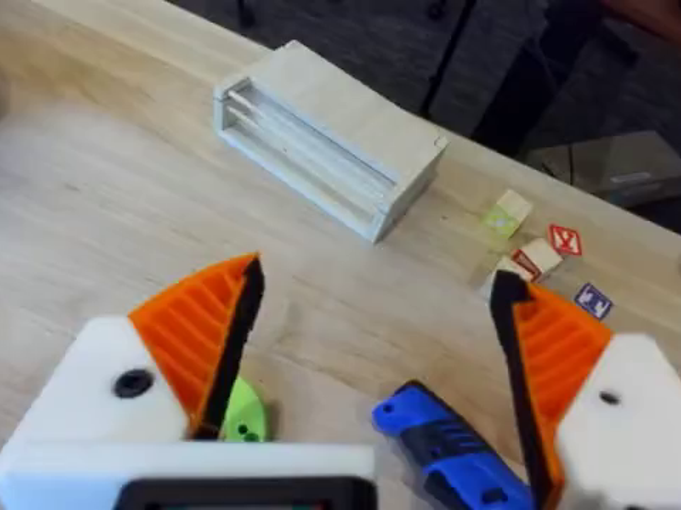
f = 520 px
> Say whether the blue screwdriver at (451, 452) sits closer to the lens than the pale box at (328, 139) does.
Yes.
